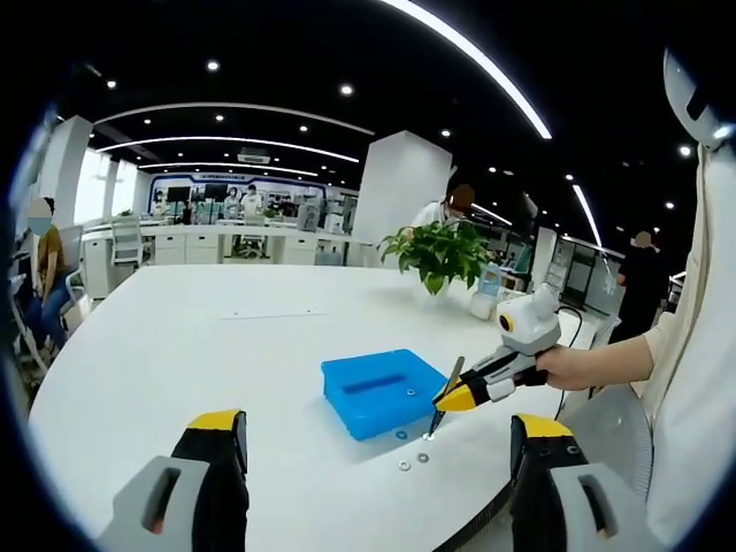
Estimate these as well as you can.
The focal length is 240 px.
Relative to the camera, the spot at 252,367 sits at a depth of 356 mm.
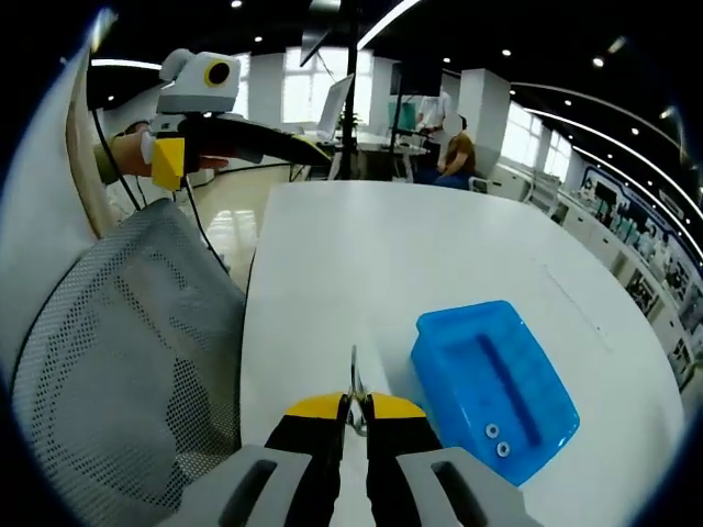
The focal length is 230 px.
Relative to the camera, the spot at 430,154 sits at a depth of 2030 mm.
